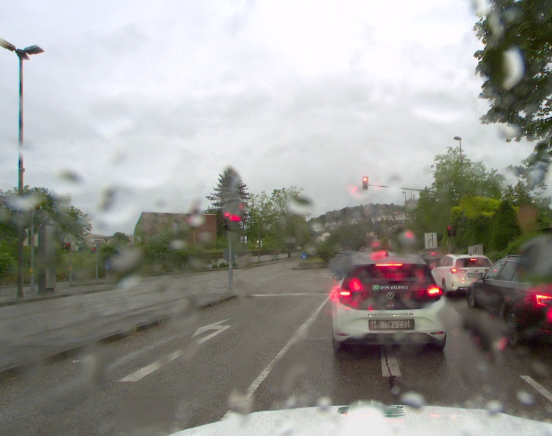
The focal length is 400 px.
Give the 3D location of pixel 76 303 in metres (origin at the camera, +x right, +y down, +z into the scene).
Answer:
(-6.66, 3.04, 15.83)

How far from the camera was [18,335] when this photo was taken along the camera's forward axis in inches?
368

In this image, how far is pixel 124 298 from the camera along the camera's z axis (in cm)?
1707

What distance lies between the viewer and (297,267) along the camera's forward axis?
35.1 m

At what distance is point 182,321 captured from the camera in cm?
981

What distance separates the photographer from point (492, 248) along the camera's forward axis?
943 inches

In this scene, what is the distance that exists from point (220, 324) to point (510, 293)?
6198 mm

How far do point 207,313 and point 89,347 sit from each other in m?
4.13

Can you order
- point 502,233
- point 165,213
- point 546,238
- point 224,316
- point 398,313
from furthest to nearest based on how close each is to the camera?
point 165,213
point 502,233
point 546,238
point 224,316
point 398,313

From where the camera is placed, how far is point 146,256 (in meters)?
45.4

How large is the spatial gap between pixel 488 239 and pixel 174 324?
2212cm

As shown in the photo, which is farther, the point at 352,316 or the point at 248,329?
the point at 248,329

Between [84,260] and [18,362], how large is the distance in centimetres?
4745

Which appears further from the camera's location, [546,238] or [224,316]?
[546,238]

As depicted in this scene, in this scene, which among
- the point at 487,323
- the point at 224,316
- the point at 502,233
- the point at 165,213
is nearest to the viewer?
the point at 487,323

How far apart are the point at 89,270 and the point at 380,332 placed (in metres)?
39.6

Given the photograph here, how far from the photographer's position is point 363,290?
574 cm

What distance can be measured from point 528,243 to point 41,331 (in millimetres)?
19873

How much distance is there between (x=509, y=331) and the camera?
5.71m

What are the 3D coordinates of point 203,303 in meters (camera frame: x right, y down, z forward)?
(-1.94, 2.49, 12.31)

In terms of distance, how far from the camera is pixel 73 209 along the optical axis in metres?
79.0

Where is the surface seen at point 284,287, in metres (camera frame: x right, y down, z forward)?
(0.55, 3.10, 18.31)

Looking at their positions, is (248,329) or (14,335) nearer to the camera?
(248,329)
